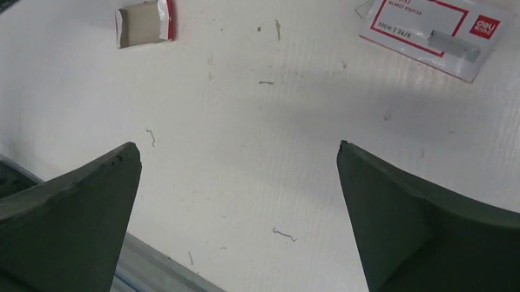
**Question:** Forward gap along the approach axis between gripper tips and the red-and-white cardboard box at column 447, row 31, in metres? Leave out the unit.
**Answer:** 0.068

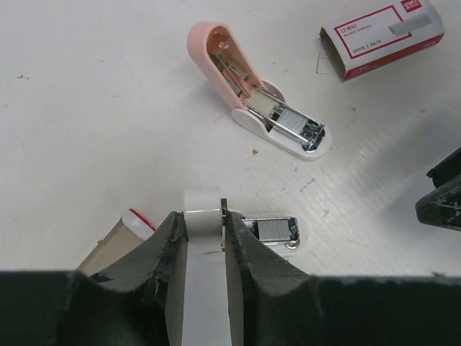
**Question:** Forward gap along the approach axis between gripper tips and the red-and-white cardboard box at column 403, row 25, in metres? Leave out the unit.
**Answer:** 0.129

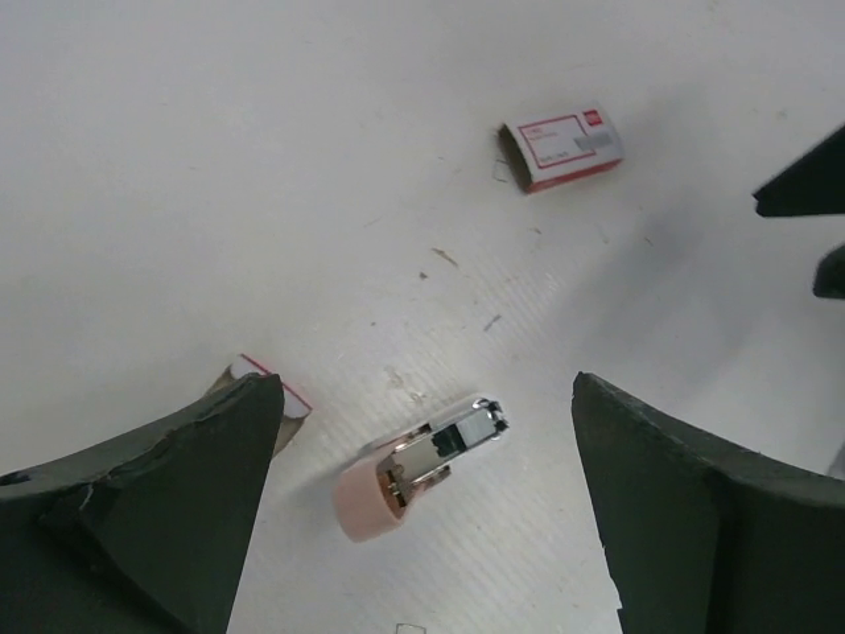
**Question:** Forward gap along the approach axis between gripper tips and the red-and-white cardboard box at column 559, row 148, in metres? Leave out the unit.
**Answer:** 0.173

